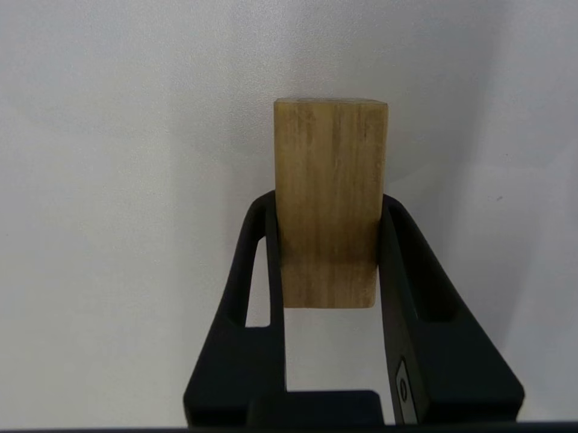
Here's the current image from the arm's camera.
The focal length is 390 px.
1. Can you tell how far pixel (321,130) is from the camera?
9.9 centimeters.
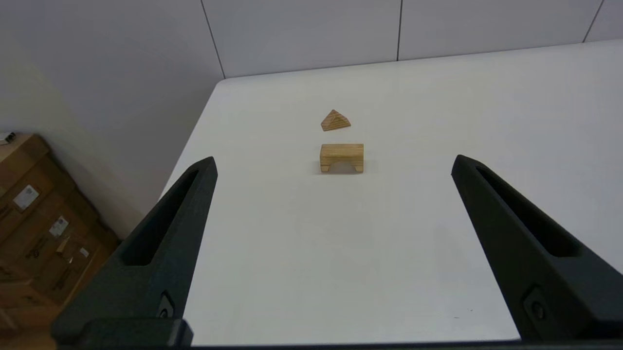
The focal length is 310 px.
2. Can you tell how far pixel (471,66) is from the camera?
65.3 centimeters.
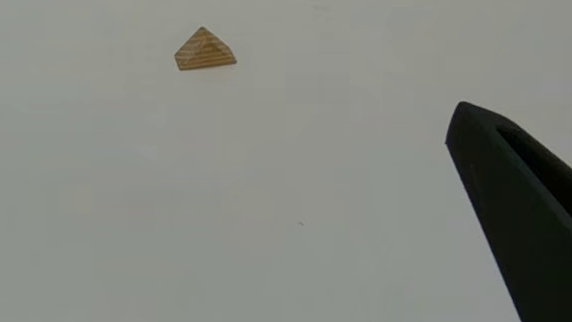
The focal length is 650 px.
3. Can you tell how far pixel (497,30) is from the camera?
60.4 centimeters.
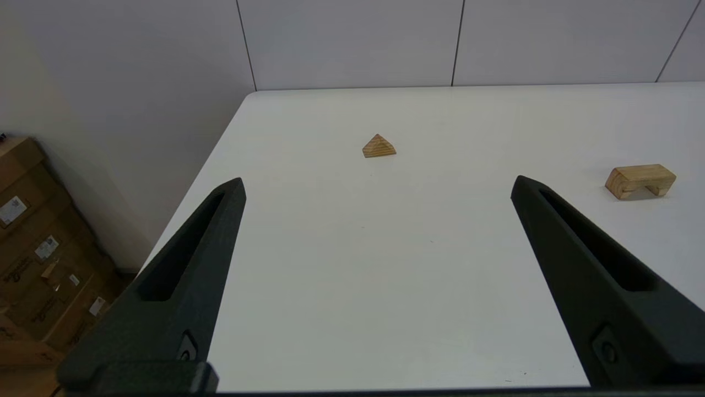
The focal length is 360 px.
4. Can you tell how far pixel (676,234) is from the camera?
39.2 centimeters.
